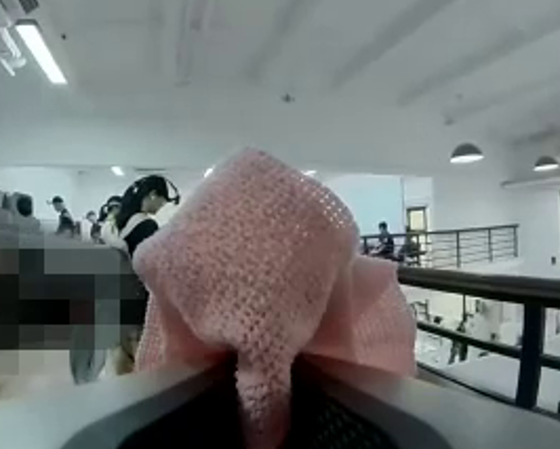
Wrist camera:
How much distance separates the camera from the spot at (66, 258), in feet?
Answer: 0.6 ft
For the spot at (243, 85) and the spot at (451, 36), whose distance to the camera is larger?
Answer: the spot at (243, 85)
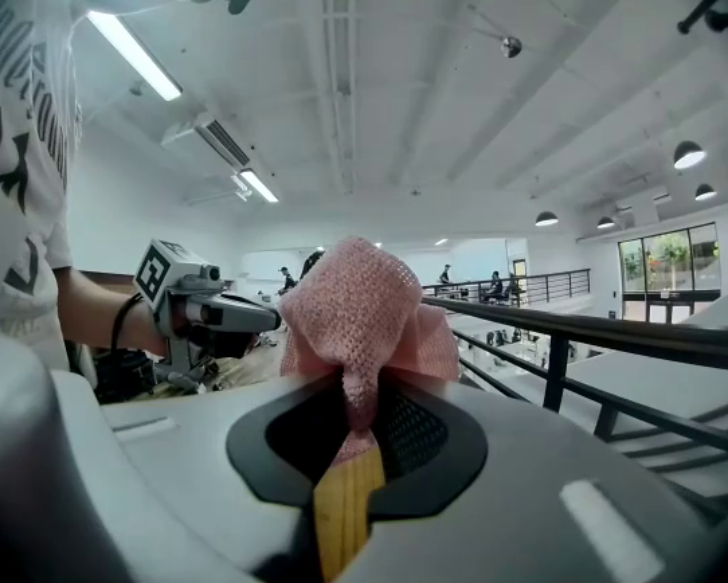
How much distance separates the camera from the spot at (543, 207), in feet?
Answer: 13.3 ft
For the spot at (411, 143) and the spot at (400, 267), whose distance to the camera is larger?
Answer: the spot at (411, 143)
